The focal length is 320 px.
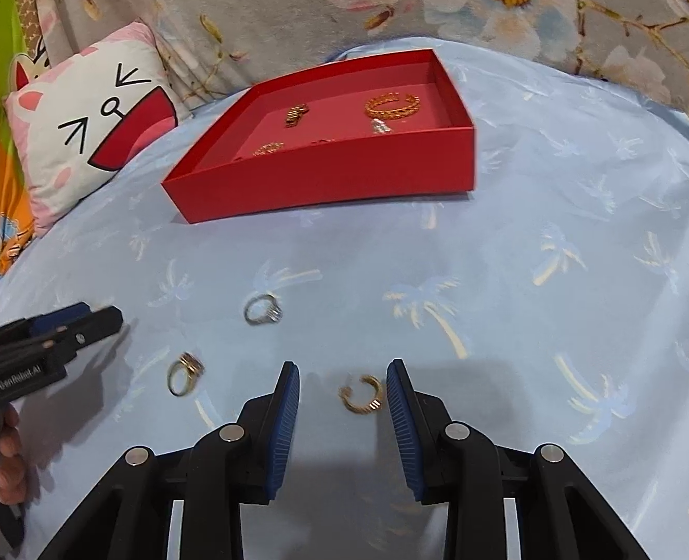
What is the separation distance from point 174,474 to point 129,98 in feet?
1.993

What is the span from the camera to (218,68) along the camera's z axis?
48.1 cm

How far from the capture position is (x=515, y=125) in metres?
0.273

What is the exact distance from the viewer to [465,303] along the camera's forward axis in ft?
0.515

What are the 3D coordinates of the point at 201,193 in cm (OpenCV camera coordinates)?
(-11.4, -7.0, 23.2)

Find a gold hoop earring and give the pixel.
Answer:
(361, 394)

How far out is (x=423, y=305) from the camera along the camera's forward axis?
16.1 cm

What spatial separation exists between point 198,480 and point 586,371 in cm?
15.9

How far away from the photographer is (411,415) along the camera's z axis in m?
0.086

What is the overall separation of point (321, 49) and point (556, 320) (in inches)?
20.16

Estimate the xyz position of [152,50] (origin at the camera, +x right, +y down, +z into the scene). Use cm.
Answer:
(-38.8, -47.3, 44.1)

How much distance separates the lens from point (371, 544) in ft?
0.293

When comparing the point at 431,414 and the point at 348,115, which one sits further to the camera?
the point at 348,115

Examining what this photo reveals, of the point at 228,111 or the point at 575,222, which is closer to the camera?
the point at 575,222

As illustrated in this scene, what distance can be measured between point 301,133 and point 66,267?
1.054ft

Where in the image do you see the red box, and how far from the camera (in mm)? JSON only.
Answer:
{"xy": [330, 187], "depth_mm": 217}

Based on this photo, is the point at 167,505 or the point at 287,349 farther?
the point at 287,349

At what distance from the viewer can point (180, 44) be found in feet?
1.459

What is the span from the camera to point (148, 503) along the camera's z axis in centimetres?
5.0
